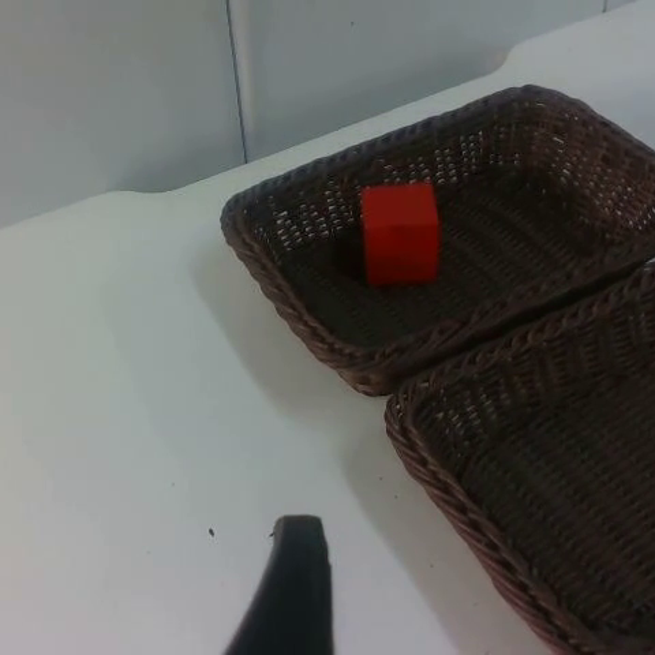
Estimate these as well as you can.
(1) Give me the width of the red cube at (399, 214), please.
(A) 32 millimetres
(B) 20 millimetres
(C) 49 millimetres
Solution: C
